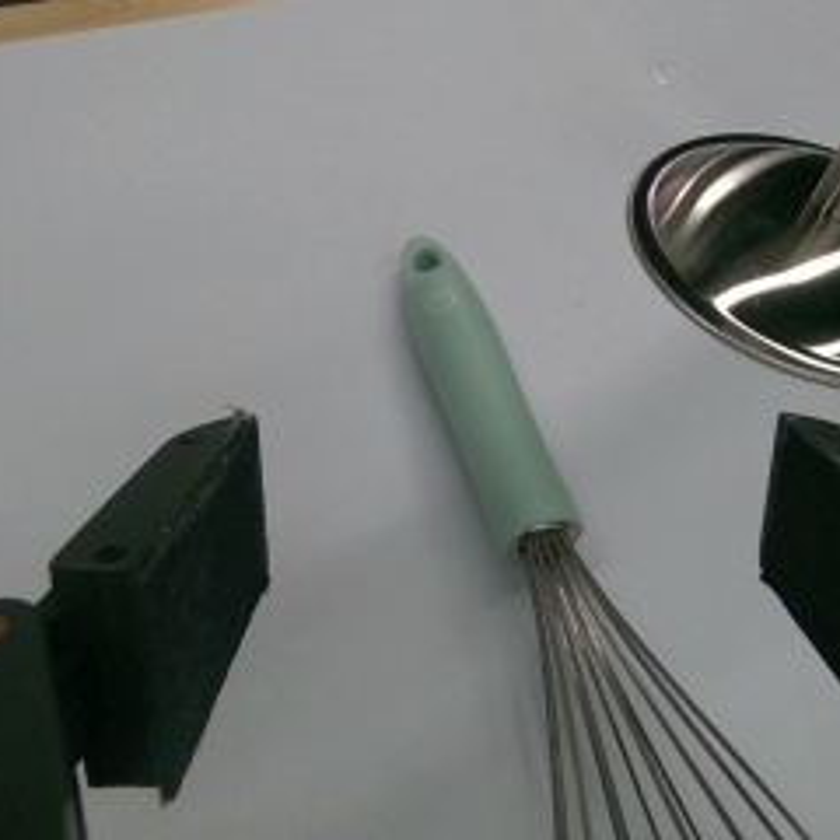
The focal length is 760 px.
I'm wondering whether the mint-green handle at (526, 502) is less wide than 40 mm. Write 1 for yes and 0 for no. 1
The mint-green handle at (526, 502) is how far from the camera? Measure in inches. Depth: 7.3 in.
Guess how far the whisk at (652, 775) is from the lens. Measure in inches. 6.9 in from the camera.
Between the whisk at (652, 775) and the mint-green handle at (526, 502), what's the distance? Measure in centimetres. They're about 6.9 cm apart.
